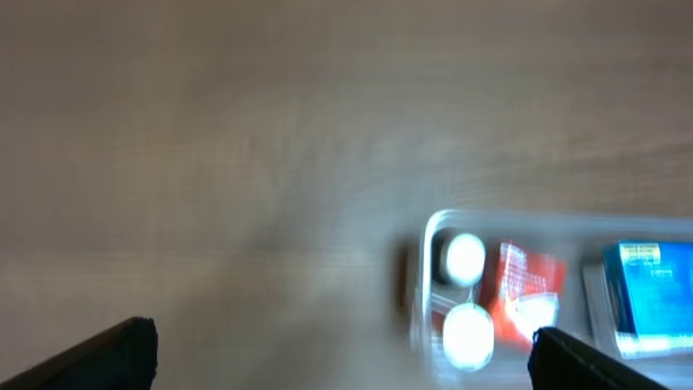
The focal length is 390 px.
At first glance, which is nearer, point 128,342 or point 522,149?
point 128,342

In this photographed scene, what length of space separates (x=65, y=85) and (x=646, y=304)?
0.609 metres

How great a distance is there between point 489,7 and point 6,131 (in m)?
0.549

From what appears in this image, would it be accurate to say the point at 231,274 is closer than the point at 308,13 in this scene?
Yes

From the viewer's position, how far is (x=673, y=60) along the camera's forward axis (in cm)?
46.6

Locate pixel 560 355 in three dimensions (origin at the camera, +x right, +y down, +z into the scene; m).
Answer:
(0.046, 0.034, 0.083)

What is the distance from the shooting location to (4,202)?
390mm

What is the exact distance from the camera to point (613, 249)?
36.1cm

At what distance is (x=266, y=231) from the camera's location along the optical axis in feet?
1.317

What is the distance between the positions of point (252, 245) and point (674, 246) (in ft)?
1.297

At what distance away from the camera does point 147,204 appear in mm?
399

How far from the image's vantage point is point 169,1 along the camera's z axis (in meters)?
0.440

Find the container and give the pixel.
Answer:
(429, 284)

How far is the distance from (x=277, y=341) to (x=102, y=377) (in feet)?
1.081

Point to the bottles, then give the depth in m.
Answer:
(469, 336), 0.260 m

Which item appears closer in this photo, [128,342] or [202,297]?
[128,342]

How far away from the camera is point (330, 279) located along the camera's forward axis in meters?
0.397

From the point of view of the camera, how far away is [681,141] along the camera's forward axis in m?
0.449

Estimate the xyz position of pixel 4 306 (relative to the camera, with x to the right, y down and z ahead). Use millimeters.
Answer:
(-334, 108, 373)
